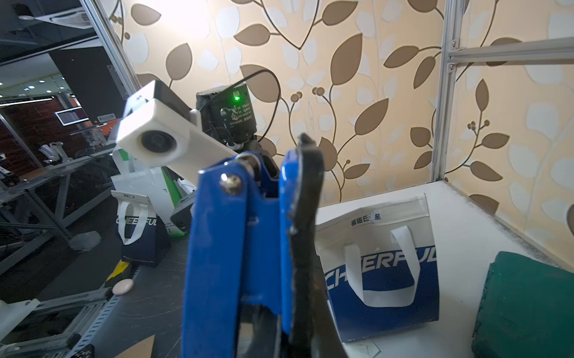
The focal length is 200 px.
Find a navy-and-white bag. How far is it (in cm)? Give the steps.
Location: (375, 244)
Endpoints: (326, 281), (436, 256)
Size in the image = sqrt((436 - 326)**2 + (281 - 256)**2) = 113 px
Actual size ~ 18.8 cm
Depth = focal length * actual size / size in the image = 200 * 18.8 / 113 = 33.3 cm
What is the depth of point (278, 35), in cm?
61.2
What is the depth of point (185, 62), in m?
0.631
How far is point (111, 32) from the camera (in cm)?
58.8
